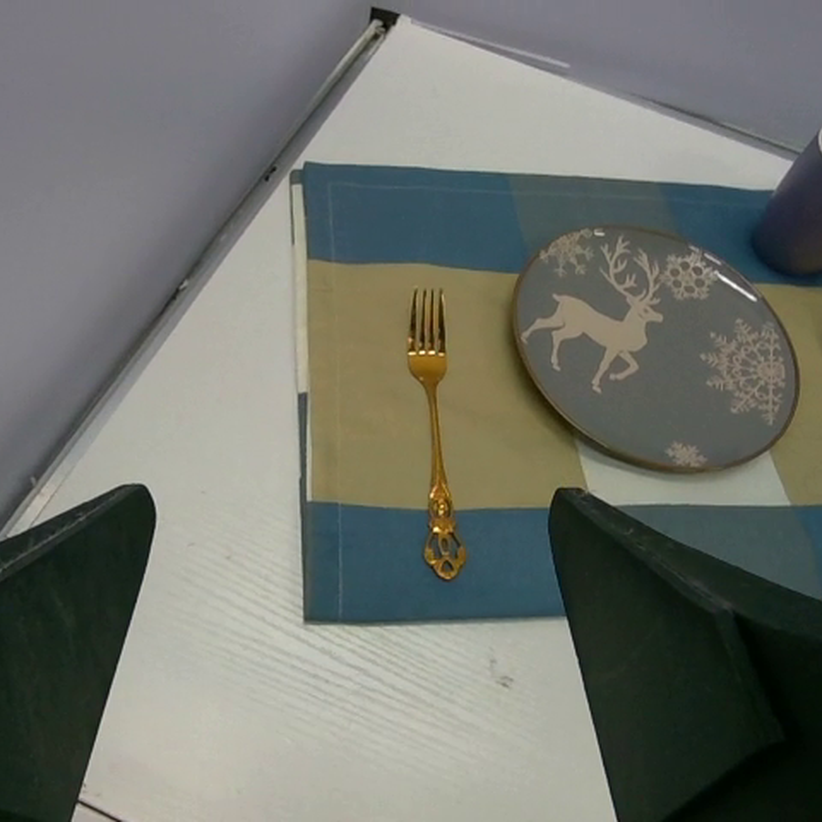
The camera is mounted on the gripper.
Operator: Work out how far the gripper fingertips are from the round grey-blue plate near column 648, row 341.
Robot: My estimate: 16.0 inches.
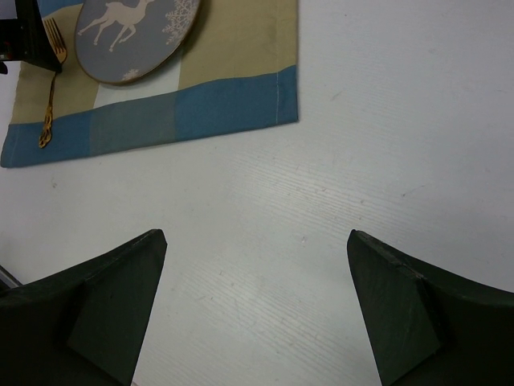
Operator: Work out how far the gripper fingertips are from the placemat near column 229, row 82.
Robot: My estimate: 10.2 inches.
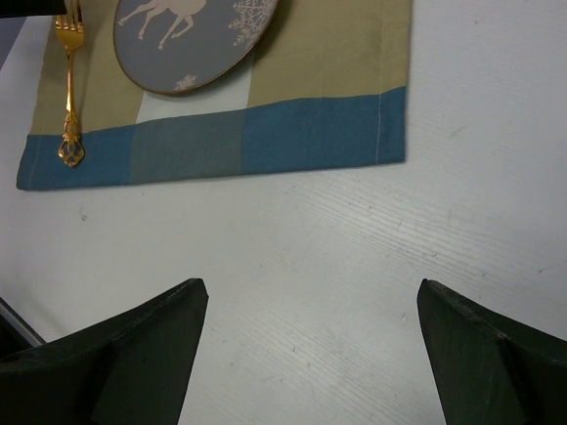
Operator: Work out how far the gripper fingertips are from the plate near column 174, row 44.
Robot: My estimate: 14.7 inches.
